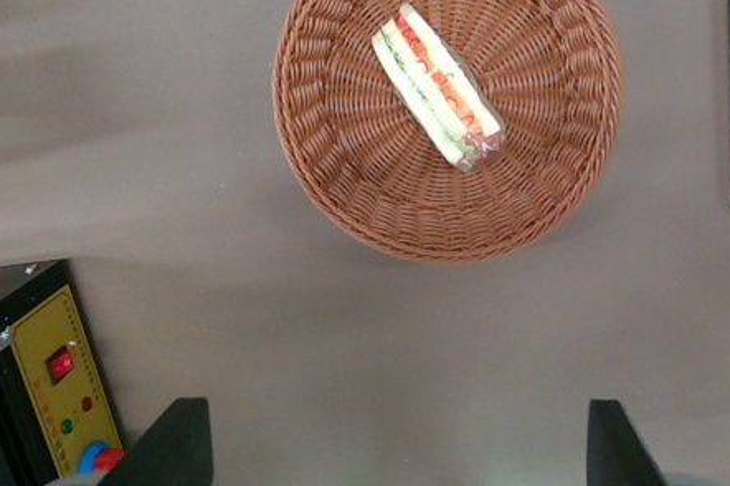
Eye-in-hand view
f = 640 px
The gripper is, relative to the round reddish-brown basket near <317, 129> in this image, on the right.
The vertical direction in the image that takes the gripper toward the round reddish-brown basket near <317, 129> is up.
The round reddish-brown basket near <317, 129> reaches the sandwich near <435, 88> after moving, by the camera's directions, 10.6 cm to the right, 2.3 cm up and 7.5 cm back.
